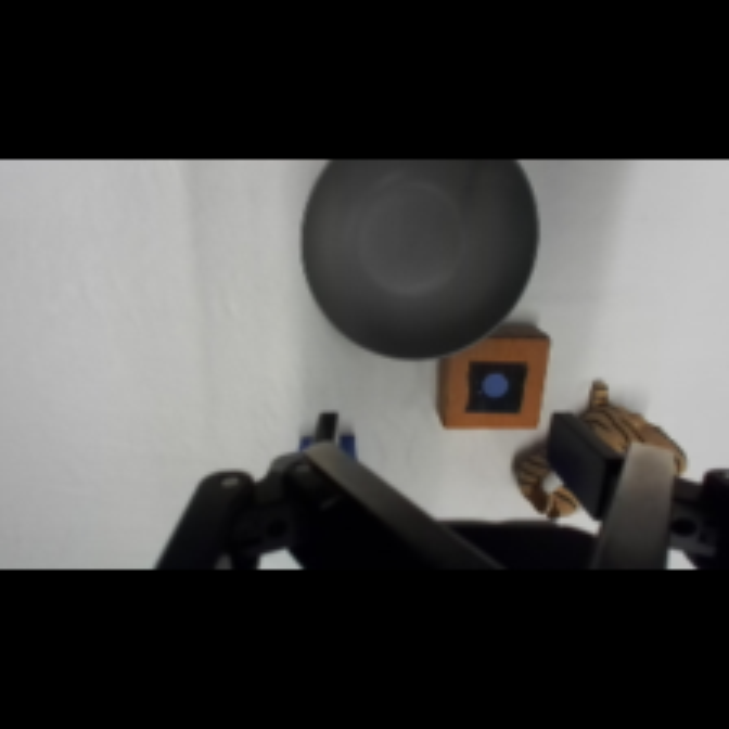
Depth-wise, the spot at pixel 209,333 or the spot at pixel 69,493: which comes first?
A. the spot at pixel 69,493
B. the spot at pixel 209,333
B
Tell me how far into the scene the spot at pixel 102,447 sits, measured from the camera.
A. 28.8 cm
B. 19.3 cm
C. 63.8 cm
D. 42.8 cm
D
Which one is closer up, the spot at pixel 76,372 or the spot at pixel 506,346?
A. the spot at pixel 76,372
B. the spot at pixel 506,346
B
